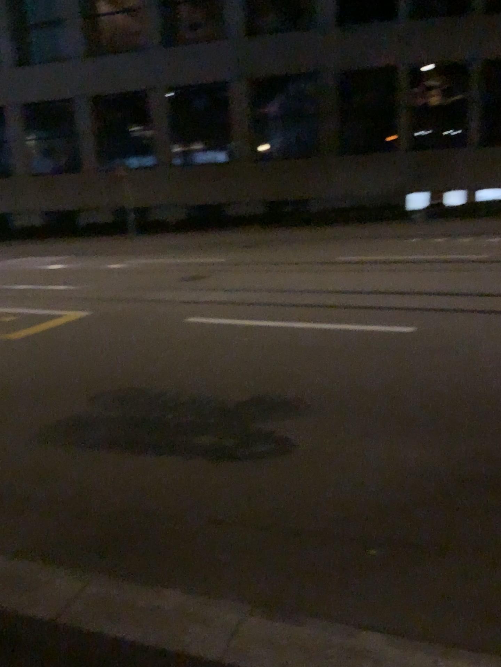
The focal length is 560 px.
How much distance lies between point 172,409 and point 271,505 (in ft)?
5.39

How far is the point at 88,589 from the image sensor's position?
2.43 metres

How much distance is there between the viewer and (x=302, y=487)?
3238 millimetres

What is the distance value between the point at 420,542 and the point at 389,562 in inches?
8.9

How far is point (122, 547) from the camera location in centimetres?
280

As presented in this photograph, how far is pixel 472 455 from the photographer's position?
11.1 ft

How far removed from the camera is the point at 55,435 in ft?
13.7

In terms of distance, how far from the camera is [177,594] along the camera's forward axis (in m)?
2.38

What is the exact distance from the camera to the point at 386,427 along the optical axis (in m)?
3.89

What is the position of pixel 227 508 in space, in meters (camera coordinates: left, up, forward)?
(0.12, -1.00, 3.09)

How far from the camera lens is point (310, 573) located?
2.53 meters

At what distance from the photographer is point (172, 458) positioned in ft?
12.1

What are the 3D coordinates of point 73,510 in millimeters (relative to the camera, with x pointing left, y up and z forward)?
(998, -1046, 3174)

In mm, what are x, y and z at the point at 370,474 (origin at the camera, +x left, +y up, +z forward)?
(-715, -875, 3311)

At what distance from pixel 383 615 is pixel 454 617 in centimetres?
27

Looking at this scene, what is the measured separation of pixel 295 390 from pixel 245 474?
1.36 metres

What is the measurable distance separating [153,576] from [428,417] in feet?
7.48
